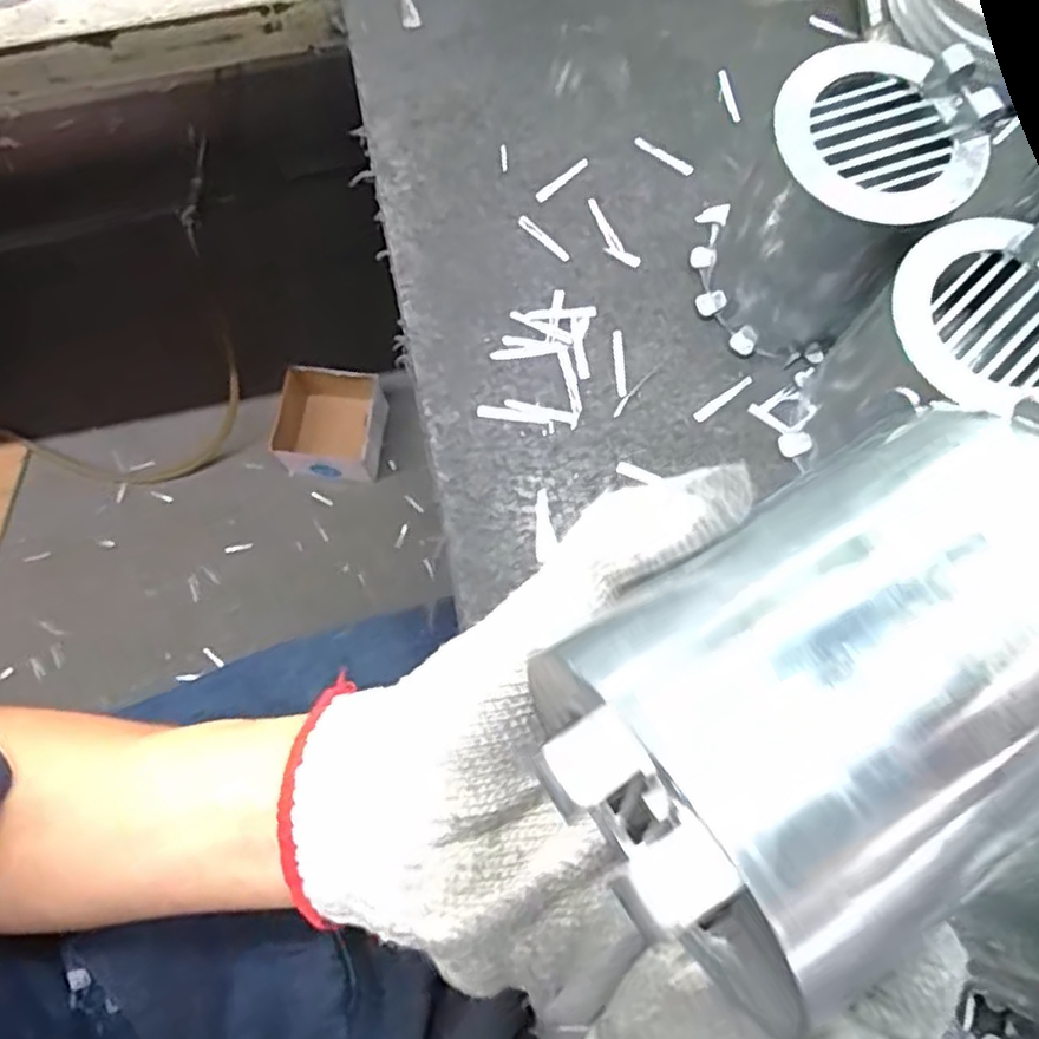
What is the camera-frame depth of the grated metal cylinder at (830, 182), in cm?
38.1
